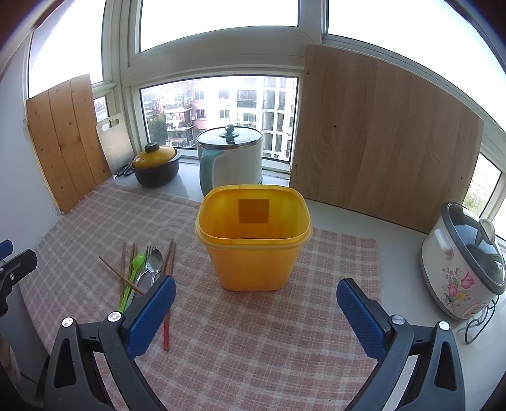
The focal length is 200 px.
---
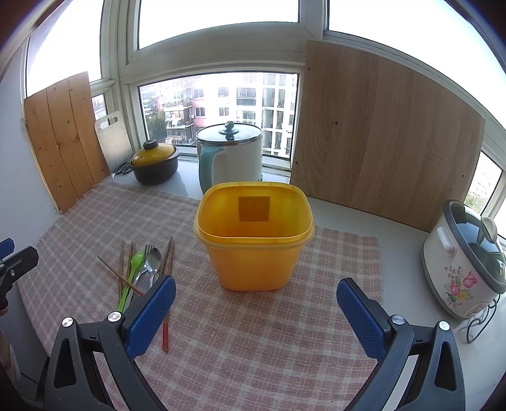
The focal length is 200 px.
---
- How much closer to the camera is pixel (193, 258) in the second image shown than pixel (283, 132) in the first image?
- 216 mm
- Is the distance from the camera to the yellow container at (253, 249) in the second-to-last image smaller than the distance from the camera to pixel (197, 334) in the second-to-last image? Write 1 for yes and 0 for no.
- 1
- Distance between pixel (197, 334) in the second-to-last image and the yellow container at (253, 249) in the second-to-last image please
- 170 mm
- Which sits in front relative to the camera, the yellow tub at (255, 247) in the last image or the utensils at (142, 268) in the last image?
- The yellow tub
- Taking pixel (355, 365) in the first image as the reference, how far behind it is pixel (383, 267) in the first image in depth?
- 140 mm
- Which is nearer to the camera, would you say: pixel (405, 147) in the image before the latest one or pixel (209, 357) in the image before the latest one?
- Pixel (209, 357) in the image before the latest one
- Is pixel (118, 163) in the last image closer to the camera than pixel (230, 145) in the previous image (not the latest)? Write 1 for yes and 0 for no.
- 0
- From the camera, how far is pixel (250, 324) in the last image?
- 265 mm
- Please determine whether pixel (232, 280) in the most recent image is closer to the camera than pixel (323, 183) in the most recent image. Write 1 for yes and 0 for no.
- 1
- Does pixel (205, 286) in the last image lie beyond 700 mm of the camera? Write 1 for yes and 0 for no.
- 0
